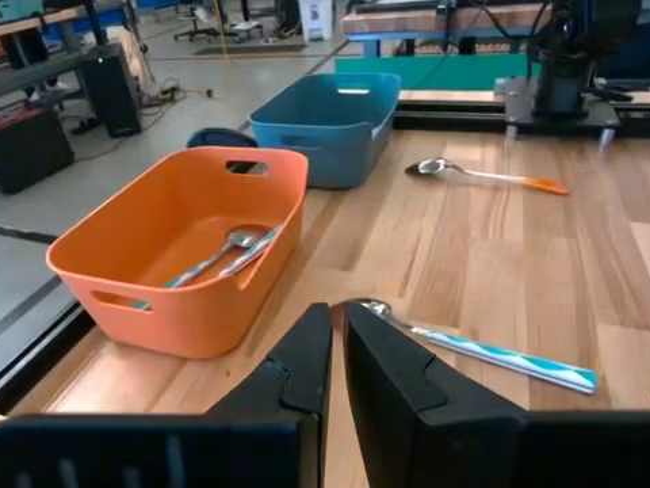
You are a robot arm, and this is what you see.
Prompt: How wide is the orange bin at (161,225), so I know how far to open the claw? In metres, please.
Response: 0.211 meters

Prompt: How far from the camera would you say the orange handle at (540,183) is? In metres, please.
Response: 0.460 meters

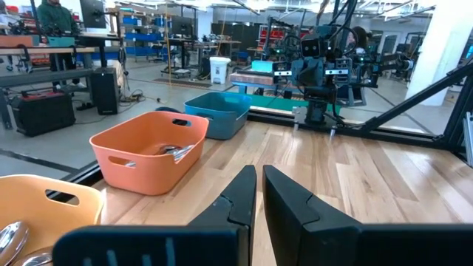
Prompt: How far from the camera would you say the orange bin at (145,173) is? In metres, please.
Response: 0.354 meters

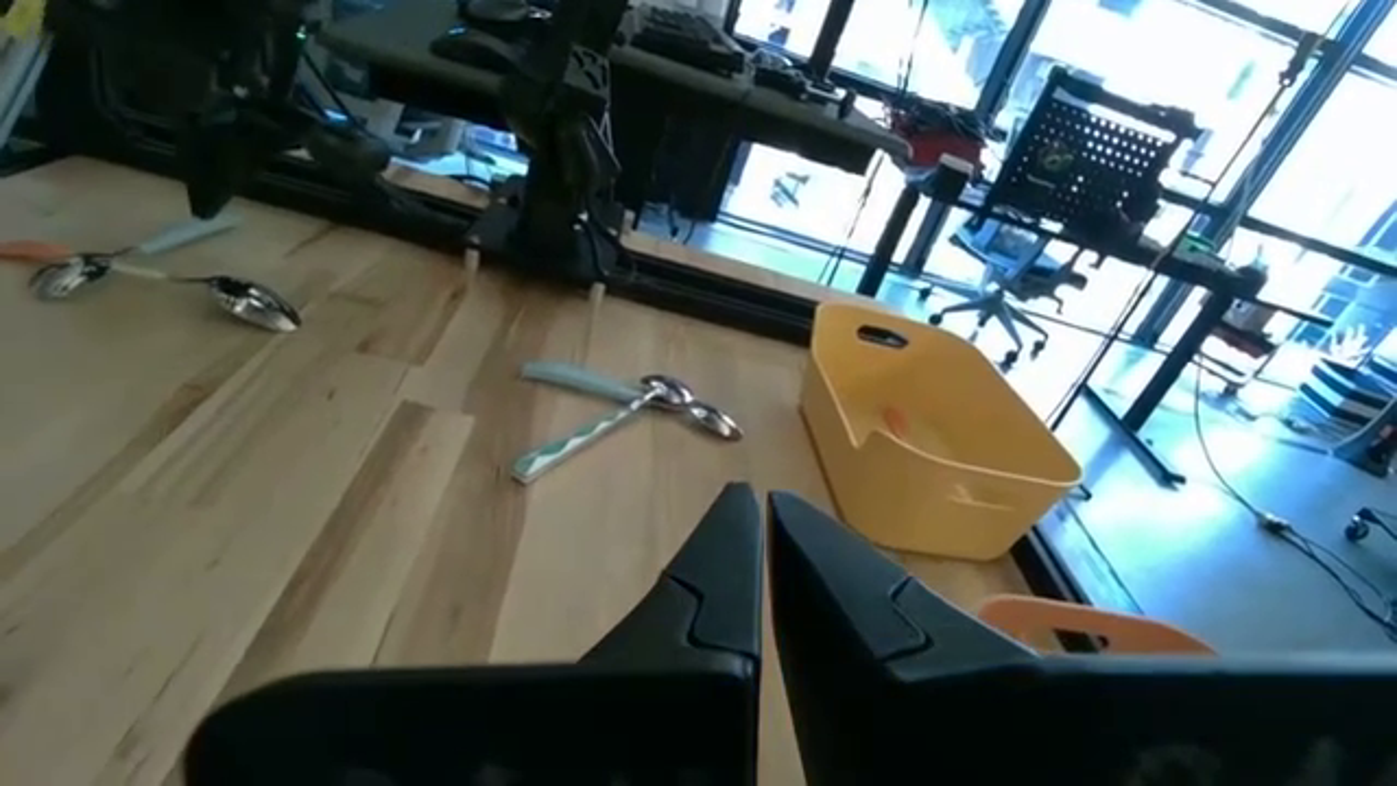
Prompt: How far from the camera would you say the light blue spoon handle at (564,374) is? In metres, please.
Response: 0.489 meters

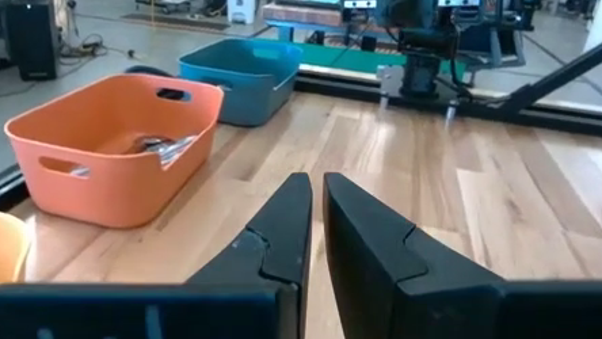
Prompt: How far from the camera would you say the orange bin at (99,183) is? In metres, please.
Response: 0.352 meters

